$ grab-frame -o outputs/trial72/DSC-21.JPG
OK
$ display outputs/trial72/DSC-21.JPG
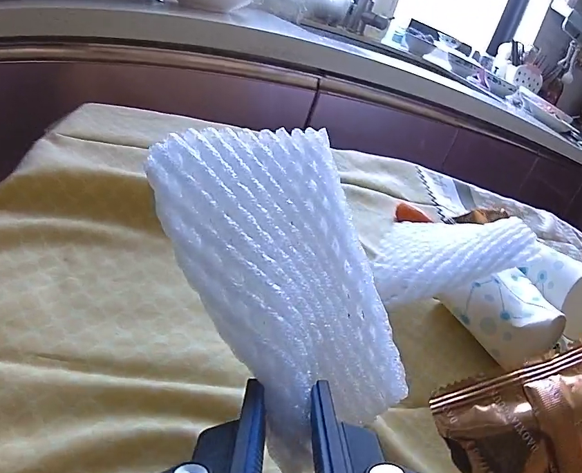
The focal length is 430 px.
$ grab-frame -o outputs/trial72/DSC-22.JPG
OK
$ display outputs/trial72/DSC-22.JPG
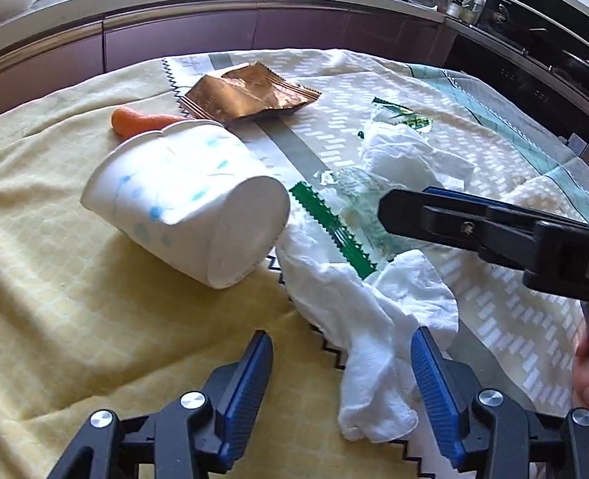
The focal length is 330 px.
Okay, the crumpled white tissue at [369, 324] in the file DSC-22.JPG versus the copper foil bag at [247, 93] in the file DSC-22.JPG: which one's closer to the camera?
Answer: the crumpled white tissue
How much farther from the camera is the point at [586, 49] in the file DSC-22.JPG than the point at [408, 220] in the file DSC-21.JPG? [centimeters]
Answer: 55.7cm
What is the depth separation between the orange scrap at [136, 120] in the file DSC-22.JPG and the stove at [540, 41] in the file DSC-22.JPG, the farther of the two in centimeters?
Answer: ~81.4cm
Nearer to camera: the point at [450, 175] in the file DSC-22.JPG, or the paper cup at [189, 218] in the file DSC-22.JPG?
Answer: the paper cup at [189, 218] in the file DSC-22.JPG
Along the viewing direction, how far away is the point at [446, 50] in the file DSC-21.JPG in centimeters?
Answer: ~127.2cm
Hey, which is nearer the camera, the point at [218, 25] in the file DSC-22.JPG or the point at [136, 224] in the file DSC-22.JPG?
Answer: the point at [136, 224] in the file DSC-22.JPG
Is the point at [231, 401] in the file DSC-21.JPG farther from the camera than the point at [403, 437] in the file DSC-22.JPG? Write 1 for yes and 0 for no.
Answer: 1
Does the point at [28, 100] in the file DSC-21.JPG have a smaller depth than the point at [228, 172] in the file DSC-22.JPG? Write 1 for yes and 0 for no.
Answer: 0
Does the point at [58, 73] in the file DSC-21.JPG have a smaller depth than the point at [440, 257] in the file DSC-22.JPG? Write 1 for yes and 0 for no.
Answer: 0
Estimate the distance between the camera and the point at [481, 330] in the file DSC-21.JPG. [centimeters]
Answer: ~24.1cm
